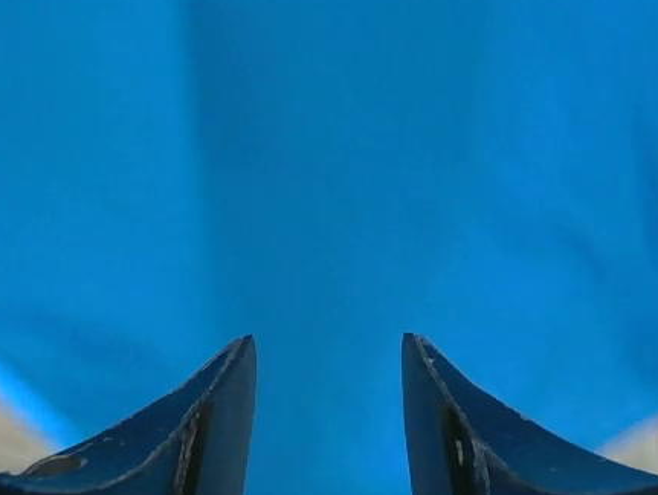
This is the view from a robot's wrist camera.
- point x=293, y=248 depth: 0.220 metres.
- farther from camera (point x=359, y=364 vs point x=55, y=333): Point x=359, y=364.
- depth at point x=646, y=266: 0.259 metres.
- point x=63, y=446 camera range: 0.233 metres.
